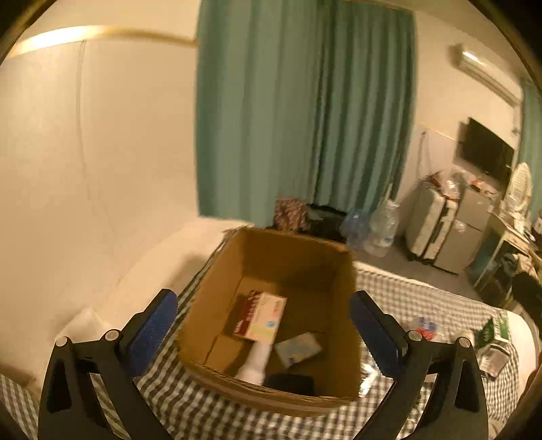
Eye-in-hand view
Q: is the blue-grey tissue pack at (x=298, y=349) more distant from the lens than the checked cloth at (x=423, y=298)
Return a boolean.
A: false
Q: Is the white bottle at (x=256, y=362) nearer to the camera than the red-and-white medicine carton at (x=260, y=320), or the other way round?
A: the white bottle
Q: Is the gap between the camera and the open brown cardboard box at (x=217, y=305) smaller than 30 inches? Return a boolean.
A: true
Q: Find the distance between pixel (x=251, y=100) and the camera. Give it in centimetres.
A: 76.1 centimetres
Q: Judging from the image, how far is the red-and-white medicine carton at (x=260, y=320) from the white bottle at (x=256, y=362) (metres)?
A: 0.085 metres
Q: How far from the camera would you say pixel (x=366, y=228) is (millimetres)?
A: 1517 millimetres
